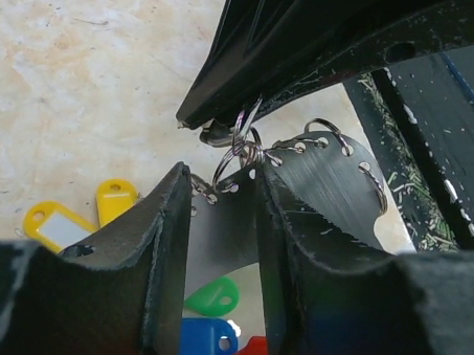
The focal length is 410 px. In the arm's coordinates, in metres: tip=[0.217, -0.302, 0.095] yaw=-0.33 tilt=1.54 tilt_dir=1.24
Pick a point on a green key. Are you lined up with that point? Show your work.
Green key: at (217, 298)
Spot straight below the gripper: (222, 180)
Gap right in the image ≈ 0.003 m
Gap up in the image ≈ -0.021 m
Image right, in the arm's axes = (cos(yaw), sin(yaw)) = (cos(-0.33), sin(-0.33)) = (0.946, -0.324)
Image up, in the arm's axes = (-sin(yaw), cos(yaw)) = (0.324, 0.946)
Move = gap right × image right + gap up × image up = 0.003 × (0.946, -0.324) + (-0.021) × (0.324, 0.946) = (-0.004, -0.021) m
Goal = tip + move = (0.217, -0.302) + (-0.004, -0.021) = (0.213, -0.323) m
Length of the move = √((-0.004)² + (-0.021)²) = 0.021 m
Lined up (within 0.02 m)? 0.021 ≥ 0.02, so no
